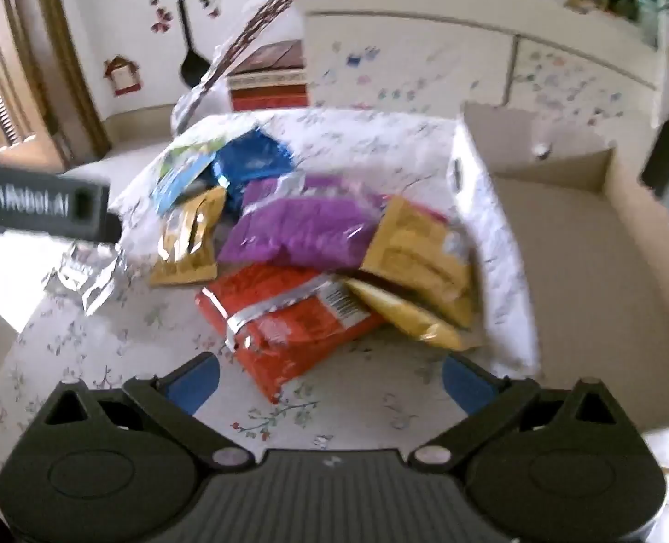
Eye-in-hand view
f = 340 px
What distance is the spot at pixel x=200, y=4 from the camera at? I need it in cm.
68 cm
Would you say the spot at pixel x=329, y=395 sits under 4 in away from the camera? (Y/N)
N
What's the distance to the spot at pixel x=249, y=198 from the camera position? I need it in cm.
25 cm
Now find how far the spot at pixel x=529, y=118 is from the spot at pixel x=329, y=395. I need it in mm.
292 mm
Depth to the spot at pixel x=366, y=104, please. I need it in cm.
41 cm
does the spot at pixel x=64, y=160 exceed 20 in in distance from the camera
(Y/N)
Y
